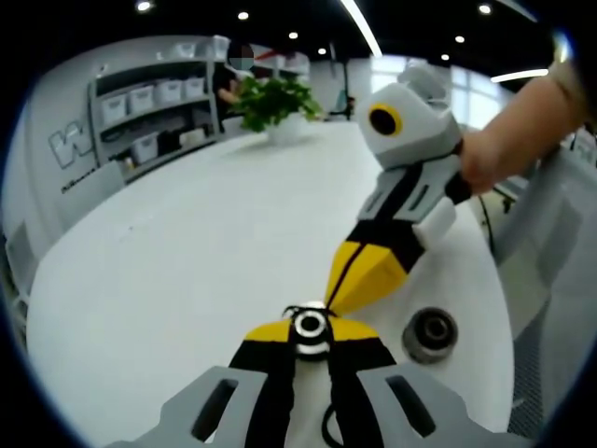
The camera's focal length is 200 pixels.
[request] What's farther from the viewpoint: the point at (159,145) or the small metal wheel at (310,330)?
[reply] The point at (159,145).
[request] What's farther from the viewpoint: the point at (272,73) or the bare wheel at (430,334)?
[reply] The point at (272,73).
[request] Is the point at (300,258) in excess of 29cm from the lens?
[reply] No.
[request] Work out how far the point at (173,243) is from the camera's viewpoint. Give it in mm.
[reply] 239mm.
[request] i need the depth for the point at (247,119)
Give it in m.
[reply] 0.654m.
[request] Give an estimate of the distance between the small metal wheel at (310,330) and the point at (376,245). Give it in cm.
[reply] 7.0cm.
